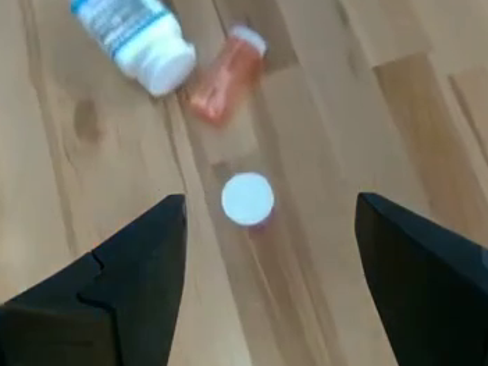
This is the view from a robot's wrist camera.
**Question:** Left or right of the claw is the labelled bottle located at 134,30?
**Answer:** Left

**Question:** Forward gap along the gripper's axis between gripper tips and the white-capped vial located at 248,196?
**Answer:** 10.8 cm

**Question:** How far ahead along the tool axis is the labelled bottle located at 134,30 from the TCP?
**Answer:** 19.5 cm

